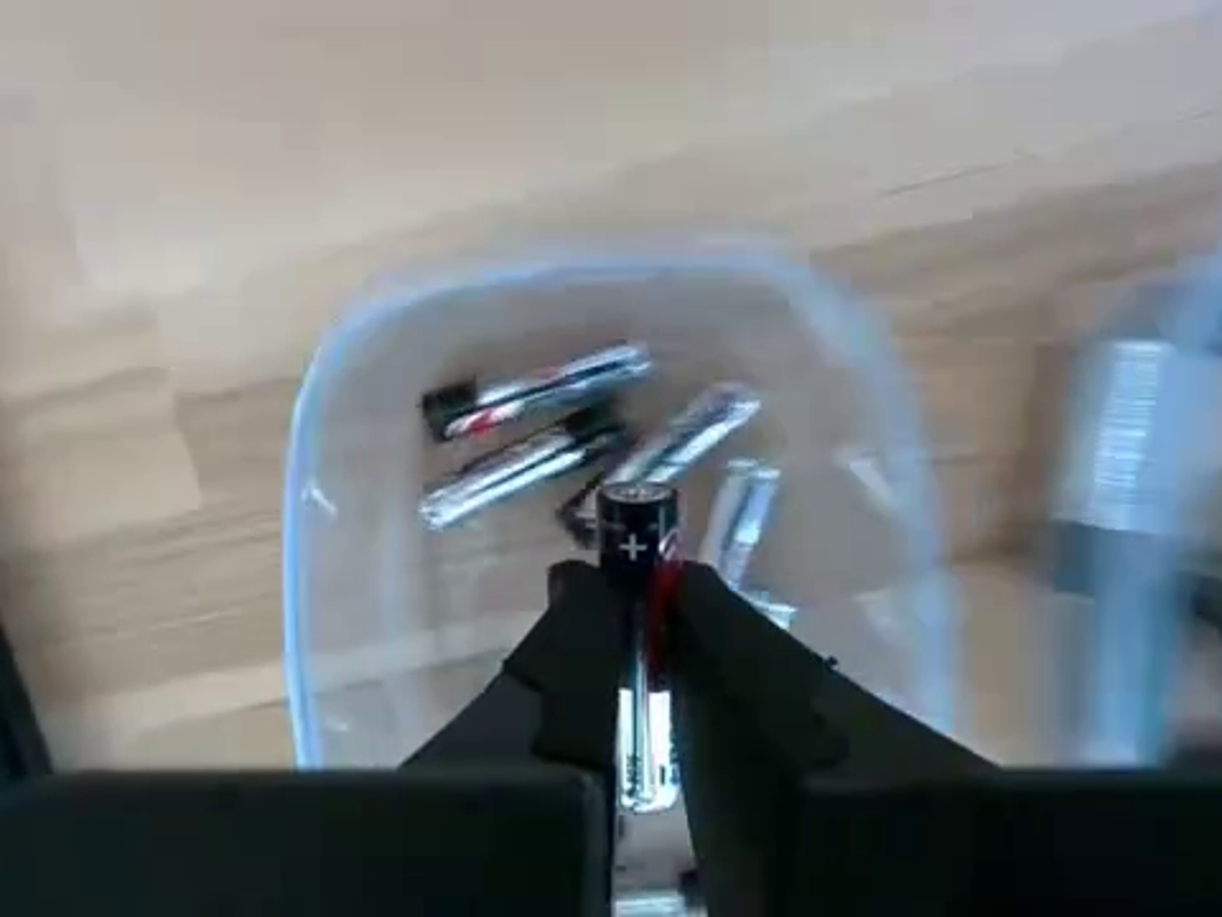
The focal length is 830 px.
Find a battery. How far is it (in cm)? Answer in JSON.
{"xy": [467, 406], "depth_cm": 16.3}
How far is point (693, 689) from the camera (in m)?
0.081
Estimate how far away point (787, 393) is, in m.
0.163
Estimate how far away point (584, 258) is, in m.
0.160
